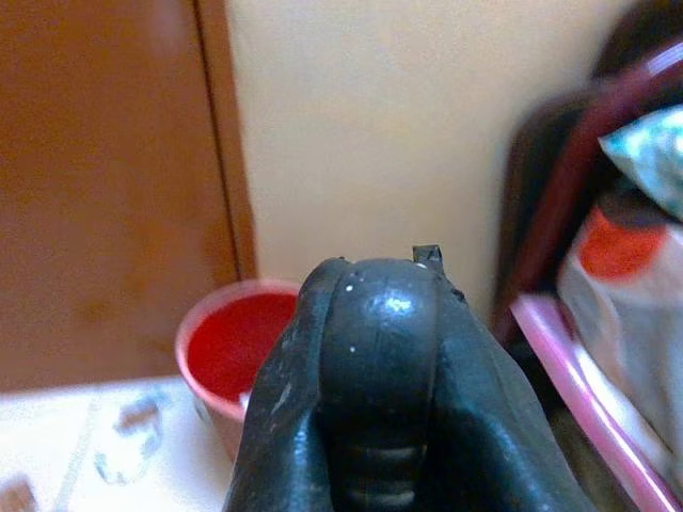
How far back from the lens is the spot at column 582, row 323?
A) 30.3 centimetres
B) 63.2 centimetres
C) 7.0 centimetres
D) 14.6 centimetres
Answer: B
What distance is the spot at column 356, row 51 from the camera at?
A) 58.8 centimetres
B) 249.1 centimetres
C) 95.1 centimetres
D) 153.9 centimetres
Answer: A
whats closer to the camera the spot at column 368, row 440 or the spot at column 281, row 156
A) the spot at column 368, row 440
B) the spot at column 281, row 156
Answer: A
Tell me how far into the scene the spot at column 339, row 452 sits, measured from the camera.
A) 6.1 centimetres
B) 3.8 centimetres
C) 9.5 centimetres
Answer: A
Guess how far the spot at column 568, row 330 is from the lens.
A) 66.6 centimetres
B) 148.4 centimetres
C) 99.4 centimetres
D) 221.4 centimetres
Answer: A
Looking at this photo, what's the depth of the spot at column 321, row 82?
A) 277.4 centimetres
B) 28.5 centimetres
C) 60.9 centimetres
D) 129.9 centimetres
Answer: C
